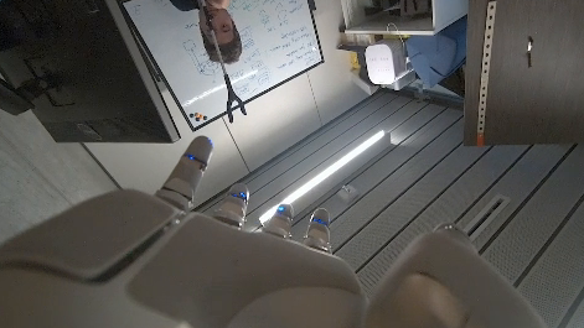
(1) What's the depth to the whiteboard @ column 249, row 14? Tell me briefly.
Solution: Its depth is about 1.75 m.
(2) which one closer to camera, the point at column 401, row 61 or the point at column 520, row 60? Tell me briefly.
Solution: That's the point at column 520, row 60.
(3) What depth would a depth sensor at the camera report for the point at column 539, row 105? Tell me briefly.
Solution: Roughly 0.83 m from the viewpoint.
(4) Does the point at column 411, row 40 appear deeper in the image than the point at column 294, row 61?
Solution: No
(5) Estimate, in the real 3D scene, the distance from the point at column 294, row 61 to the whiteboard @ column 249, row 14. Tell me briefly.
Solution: 0.36 m
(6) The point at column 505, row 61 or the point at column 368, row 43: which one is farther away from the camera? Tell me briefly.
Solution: The point at column 368, row 43 is the farther one.
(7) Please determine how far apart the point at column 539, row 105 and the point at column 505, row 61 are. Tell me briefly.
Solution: Roughly 0.19 m.
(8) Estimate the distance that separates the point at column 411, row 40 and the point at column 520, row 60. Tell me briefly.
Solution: Roughly 0.52 m.
